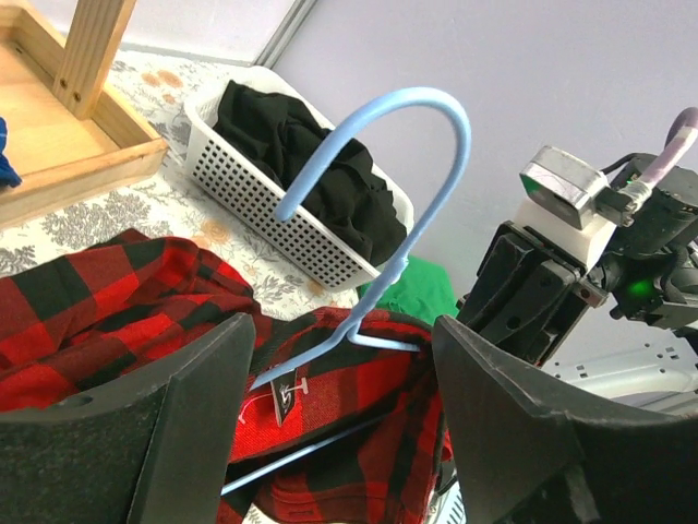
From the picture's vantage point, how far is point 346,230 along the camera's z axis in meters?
0.522

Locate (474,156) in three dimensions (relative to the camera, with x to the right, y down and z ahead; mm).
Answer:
(235, -212, 805)

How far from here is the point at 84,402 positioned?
0.071m

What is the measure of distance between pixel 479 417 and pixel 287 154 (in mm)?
546

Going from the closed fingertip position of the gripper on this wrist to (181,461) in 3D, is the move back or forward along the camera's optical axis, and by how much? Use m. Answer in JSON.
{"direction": "back", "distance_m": 0.066}

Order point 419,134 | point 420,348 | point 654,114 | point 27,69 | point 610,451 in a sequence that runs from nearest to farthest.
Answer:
point 610,451, point 420,348, point 27,69, point 654,114, point 419,134

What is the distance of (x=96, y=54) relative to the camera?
450 millimetres

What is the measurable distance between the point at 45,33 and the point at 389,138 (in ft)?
1.903

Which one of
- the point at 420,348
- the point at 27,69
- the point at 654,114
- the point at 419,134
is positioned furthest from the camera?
the point at 419,134

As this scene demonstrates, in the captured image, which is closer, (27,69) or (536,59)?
(27,69)

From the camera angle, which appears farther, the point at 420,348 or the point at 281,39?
the point at 281,39

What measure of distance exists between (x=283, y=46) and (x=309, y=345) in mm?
907

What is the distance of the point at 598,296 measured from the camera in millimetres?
267

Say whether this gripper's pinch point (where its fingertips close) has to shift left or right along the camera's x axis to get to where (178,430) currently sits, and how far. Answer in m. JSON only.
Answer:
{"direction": "left", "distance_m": 0.030}

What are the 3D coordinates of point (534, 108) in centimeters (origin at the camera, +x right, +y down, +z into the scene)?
(32.2, -28.0, 73.6)

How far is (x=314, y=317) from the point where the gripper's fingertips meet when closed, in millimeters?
29

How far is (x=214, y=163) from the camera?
526 millimetres

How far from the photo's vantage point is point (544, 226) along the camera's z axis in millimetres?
270

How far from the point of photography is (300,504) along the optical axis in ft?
0.851

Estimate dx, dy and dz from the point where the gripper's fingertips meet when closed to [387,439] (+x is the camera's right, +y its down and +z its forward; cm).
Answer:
(2.5, 8.2, 9.8)

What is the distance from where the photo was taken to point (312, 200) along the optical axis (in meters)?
0.558

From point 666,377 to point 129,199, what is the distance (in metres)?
0.669

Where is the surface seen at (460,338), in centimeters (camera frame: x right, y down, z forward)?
(2.9, 1.9, 11.3)

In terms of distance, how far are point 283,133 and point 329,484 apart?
0.468 meters

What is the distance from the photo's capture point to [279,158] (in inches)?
21.90

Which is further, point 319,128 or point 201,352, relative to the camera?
point 319,128

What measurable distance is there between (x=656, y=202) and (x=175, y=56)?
30.24 inches
